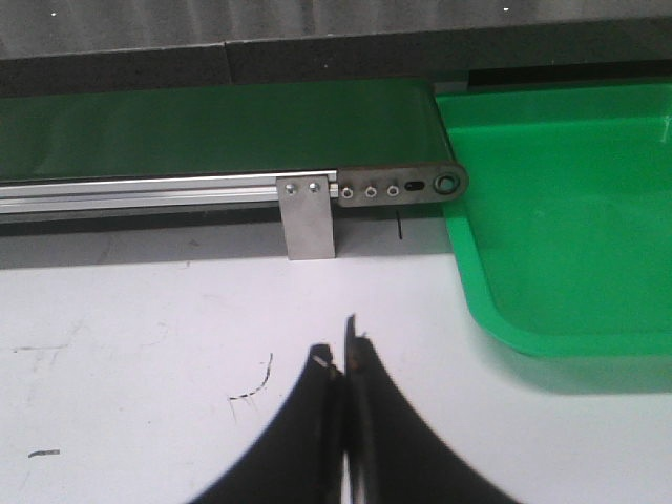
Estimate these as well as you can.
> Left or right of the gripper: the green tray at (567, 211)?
right
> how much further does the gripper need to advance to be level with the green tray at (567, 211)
27.5 centimetres
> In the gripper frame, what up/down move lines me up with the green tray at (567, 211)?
down by 4.6 centimetres
